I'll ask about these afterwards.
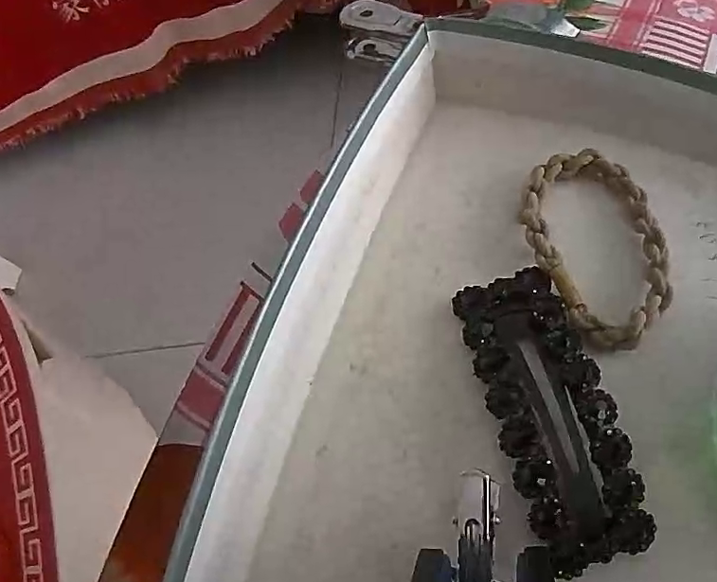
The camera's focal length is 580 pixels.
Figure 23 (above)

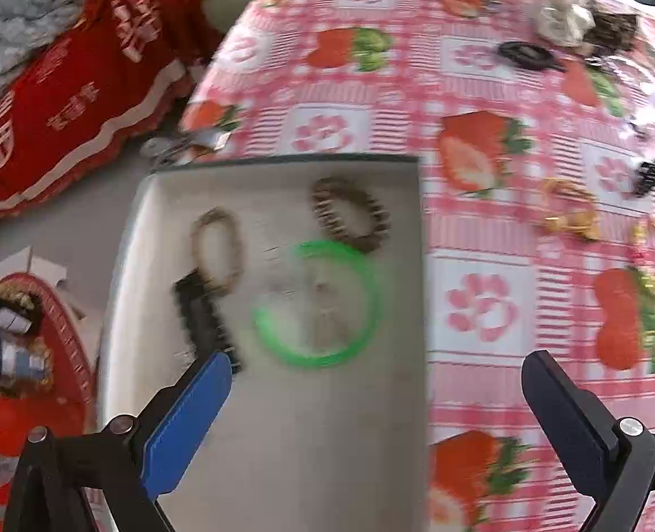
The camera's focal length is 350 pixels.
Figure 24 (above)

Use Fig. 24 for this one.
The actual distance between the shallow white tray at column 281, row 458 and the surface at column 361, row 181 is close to 7.3 in.
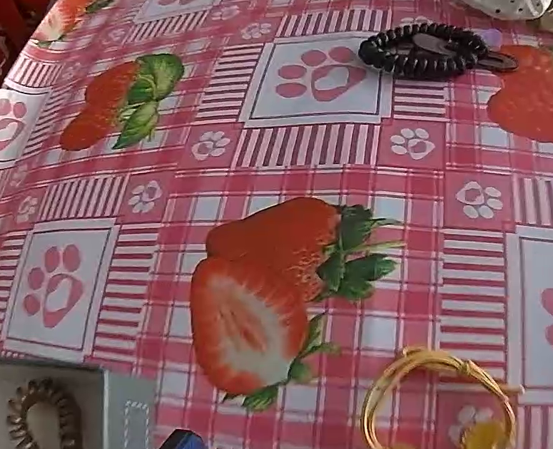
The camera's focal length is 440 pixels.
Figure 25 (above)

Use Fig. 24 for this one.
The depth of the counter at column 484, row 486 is 6.6 in.
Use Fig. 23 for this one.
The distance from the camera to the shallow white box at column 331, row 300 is 6.2 in.
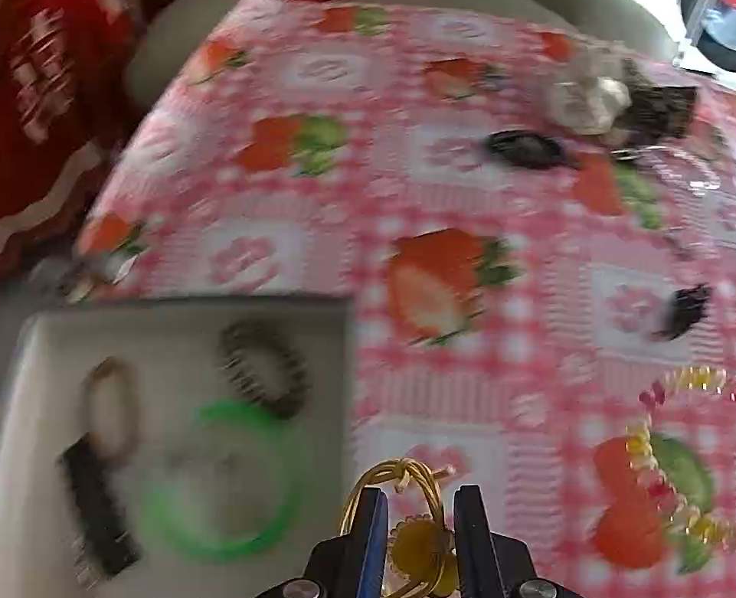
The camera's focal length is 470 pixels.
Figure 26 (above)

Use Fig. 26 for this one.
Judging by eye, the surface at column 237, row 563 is 7.5 in from the camera.
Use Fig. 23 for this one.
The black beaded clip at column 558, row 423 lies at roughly 5.0 in from the camera.
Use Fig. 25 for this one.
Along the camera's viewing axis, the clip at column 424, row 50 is 8.1 in out.
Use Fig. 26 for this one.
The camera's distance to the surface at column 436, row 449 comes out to 8.9 in.
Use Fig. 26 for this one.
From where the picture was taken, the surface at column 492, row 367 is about 9.8 in away.
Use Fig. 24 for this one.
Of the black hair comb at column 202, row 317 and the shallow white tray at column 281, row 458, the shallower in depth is the shallow white tray.
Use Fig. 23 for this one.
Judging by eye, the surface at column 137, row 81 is 38.3 in from the camera.
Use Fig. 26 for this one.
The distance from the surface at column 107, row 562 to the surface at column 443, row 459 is 7.2 in.
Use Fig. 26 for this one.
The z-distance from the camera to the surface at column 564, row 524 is 7.9 in.
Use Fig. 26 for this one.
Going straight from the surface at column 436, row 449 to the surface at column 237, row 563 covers 4.5 in.
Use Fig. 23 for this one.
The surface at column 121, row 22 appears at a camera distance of 34.1 in.
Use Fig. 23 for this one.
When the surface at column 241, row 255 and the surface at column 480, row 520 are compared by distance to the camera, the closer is the surface at column 480, row 520.
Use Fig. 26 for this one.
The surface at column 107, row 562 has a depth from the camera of 7.3 in.
